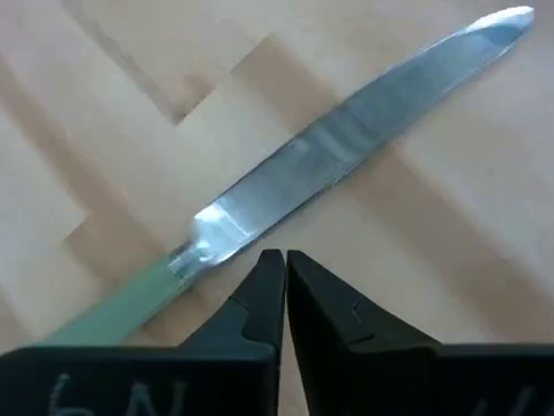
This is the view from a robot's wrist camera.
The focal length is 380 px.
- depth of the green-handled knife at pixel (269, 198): 118 mm.
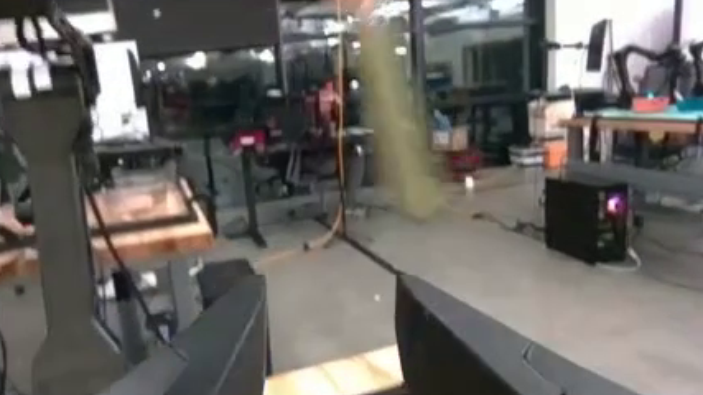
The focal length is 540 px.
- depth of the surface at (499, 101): 5223 mm.
